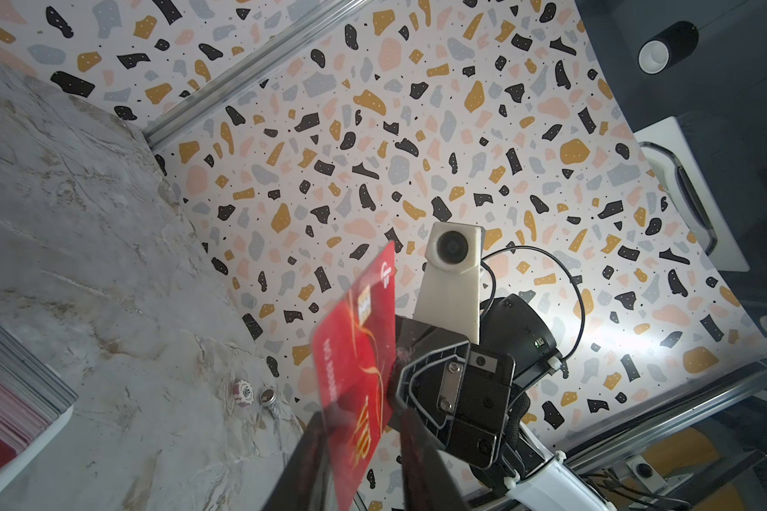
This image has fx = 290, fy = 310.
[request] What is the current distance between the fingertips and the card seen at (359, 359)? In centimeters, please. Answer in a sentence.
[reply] The separation between the fingertips and the card seen at (359, 359) measures 2.0 cm.
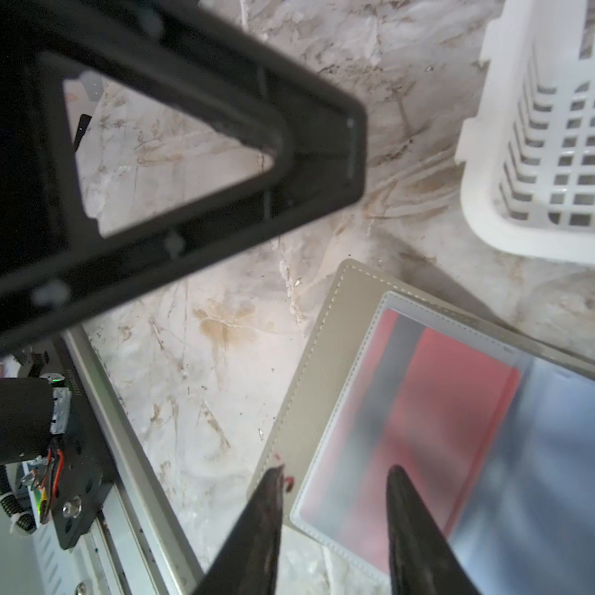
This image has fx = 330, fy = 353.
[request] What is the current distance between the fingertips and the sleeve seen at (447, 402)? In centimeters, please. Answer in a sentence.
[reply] The separation between the fingertips and the sleeve seen at (447, 402) measures 5.0 cm.
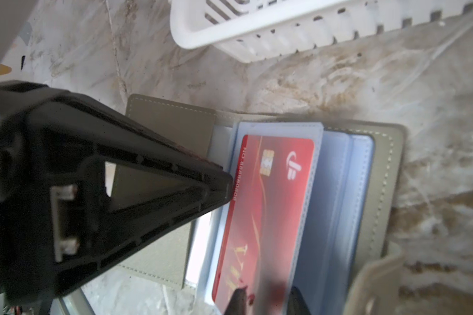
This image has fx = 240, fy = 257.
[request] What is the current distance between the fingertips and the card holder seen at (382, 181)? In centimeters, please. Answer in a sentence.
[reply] The separation between the fingertips and the card holder seen at (382, 181) measures 6.5 cm.
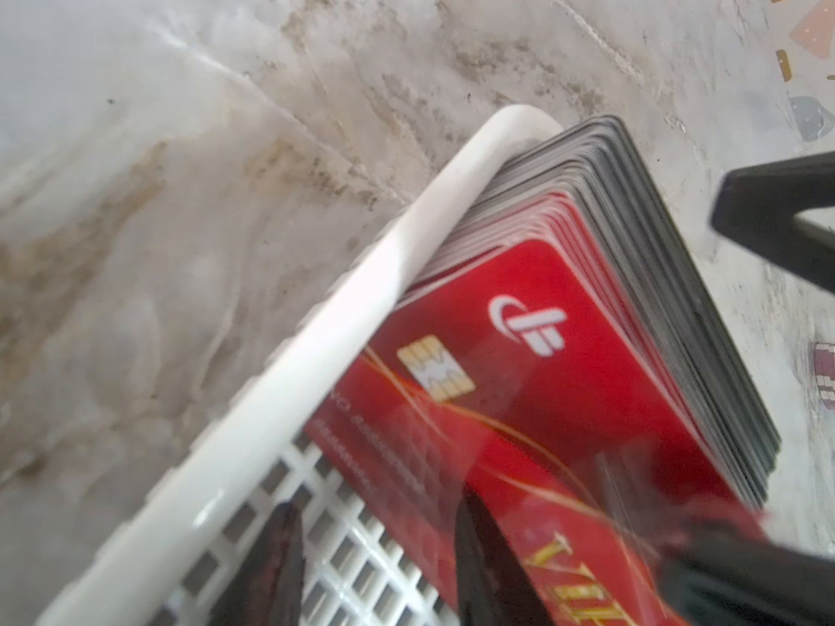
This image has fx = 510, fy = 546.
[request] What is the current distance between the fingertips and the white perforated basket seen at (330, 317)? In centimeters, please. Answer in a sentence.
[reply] The separation between the fingertips and the white perforated basket seen at (330, 317) measures 4.9 cm.
